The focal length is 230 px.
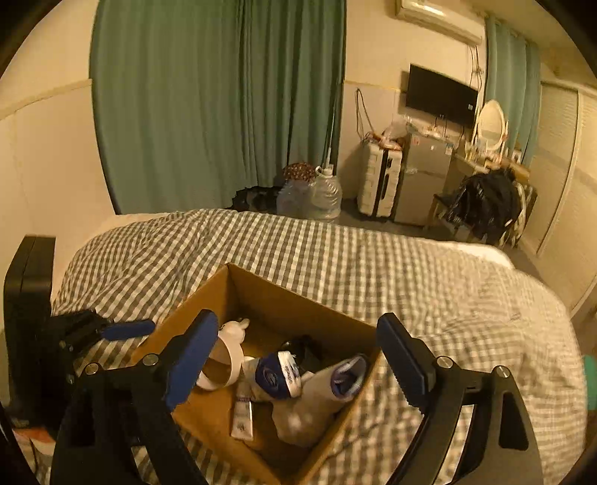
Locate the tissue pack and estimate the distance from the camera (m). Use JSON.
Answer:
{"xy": [278, 375], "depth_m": 0.206}

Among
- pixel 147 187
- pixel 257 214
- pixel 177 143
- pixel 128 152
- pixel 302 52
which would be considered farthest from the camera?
pixel 302 52

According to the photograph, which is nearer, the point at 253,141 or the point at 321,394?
the point at 321,394

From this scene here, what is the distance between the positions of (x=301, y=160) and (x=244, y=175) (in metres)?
0.602

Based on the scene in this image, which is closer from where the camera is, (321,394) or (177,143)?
(321,394)

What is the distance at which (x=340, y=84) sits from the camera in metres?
1.676

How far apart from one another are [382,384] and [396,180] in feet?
5.571

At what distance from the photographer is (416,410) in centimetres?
20.0

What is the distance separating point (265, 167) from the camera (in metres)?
2.244

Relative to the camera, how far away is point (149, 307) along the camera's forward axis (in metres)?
0.296

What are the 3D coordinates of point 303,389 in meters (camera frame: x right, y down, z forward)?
(0.005, 0.151, 0.204)

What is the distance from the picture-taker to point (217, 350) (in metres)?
0.266

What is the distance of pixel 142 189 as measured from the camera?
0.888 m

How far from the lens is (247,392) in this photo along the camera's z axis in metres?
0.235

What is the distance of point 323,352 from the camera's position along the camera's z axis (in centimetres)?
27.8

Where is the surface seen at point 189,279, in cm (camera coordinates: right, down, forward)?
(-18.4, 6.1, 35.7)

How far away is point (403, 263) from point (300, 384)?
0.988 feet

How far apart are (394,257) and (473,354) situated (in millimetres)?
241
